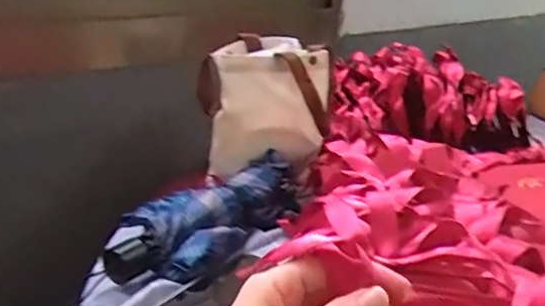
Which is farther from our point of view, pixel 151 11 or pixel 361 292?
pixel 151 11

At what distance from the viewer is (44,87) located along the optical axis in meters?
0.845

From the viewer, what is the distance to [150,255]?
571mm

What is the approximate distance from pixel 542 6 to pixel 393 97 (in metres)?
1.132

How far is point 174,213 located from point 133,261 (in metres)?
0.065

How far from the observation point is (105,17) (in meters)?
0.789

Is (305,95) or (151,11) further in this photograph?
(151,11)

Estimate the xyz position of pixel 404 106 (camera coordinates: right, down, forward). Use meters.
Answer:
(0.197, -0.070, 0.845)

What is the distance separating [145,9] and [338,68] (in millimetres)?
316

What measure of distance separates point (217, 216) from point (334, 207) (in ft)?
0.698

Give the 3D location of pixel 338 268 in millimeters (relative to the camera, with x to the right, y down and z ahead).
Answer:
(34, 59, 289)

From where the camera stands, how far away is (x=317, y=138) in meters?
0.759

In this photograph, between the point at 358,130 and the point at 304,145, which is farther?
the point at 358,130

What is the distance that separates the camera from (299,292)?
28.6 cm

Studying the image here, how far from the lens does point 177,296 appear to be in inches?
21.63

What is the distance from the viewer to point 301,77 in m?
0.718

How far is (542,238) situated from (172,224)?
345 millimetres

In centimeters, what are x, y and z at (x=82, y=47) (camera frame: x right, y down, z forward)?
(-27.2, -15.1, 82.2)

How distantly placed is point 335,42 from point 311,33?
0.072m

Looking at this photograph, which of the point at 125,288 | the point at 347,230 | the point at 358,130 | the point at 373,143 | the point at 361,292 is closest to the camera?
the point at 361,292

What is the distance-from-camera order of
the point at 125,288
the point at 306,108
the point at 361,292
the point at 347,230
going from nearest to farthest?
the point at 361,292 < the point at 347,230 < the point at 125,288 < the point at 306,108

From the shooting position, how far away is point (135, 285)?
0.558m

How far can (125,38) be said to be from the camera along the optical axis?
85.8cm
